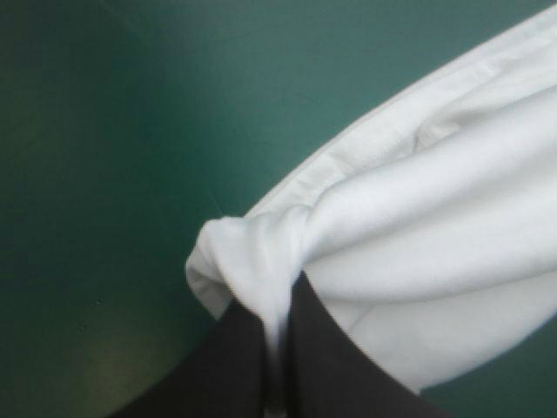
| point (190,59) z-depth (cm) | 22.4 |
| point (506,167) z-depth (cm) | 17.5 |
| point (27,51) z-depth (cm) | 22.9 |
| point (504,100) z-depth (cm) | 18.4 |
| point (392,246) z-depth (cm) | 17.0 |
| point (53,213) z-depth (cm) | 21.3 |
